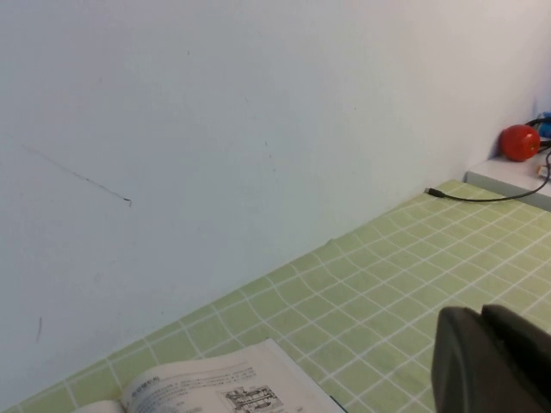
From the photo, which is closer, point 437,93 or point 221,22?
point 221,22

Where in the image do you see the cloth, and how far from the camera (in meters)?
(388,275), 0.785 meters

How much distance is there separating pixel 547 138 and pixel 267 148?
0.823 metres

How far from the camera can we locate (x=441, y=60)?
34.38 inches

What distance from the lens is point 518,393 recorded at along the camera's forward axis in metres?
0.077

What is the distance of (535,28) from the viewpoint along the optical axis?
1063 mm

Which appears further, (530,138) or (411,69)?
(530,138)

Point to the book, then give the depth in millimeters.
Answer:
[216,391], 556 millimeters

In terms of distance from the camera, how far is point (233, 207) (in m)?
0.673

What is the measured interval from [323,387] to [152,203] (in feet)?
0.926

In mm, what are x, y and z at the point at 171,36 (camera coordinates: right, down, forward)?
(-100, -178, 523)

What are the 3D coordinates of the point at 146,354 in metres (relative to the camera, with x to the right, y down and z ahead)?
(-0.150, 0.168, 0.624)

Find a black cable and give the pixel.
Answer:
[436, 193]

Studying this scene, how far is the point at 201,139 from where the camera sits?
1.959 ft

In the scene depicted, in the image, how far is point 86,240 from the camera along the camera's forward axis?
54.4 centimetres

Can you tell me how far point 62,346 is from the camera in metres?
0.572

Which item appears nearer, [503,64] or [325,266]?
[325,266]

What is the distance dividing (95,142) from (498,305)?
565mm

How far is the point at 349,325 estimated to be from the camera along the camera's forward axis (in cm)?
68.2

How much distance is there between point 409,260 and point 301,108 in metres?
0.309
